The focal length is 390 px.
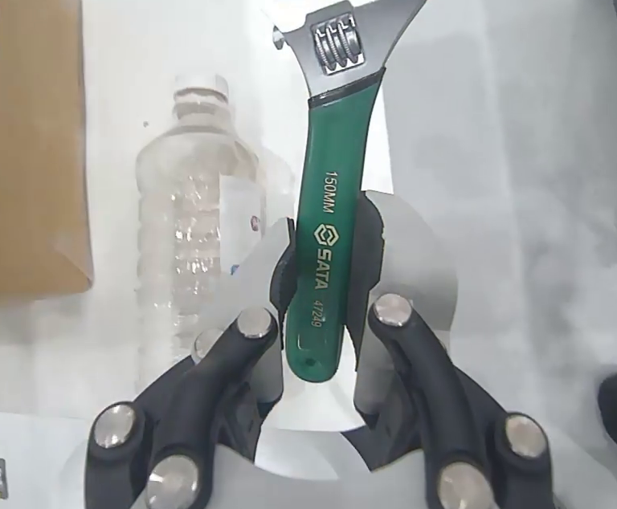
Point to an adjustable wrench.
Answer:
(348, 136)

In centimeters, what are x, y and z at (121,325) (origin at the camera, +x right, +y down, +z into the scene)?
(-13.0, 4.9, 27.5)

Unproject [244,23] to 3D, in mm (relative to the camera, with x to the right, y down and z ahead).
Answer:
(-44, -153, 248)

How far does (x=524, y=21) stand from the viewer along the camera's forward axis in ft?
2.372

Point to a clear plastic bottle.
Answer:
[195, 204]

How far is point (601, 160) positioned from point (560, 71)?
0.195 meters

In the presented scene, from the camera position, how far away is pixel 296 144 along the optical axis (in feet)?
0.775

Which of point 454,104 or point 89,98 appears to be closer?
point 89,98

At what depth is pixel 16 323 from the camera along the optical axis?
12.00 inches

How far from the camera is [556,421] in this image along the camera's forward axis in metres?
0.717

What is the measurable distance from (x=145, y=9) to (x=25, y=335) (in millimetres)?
261

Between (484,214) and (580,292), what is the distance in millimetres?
229

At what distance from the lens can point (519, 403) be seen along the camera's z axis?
0.741 metres

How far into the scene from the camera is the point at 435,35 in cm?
77.4

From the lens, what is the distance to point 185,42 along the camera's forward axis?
0.263m

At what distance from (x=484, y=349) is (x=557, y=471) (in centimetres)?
26.0

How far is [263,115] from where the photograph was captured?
9.58 inches

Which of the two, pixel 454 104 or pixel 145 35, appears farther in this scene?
pixel 454 104

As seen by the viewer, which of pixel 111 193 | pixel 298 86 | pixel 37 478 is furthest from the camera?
pixel 37 478
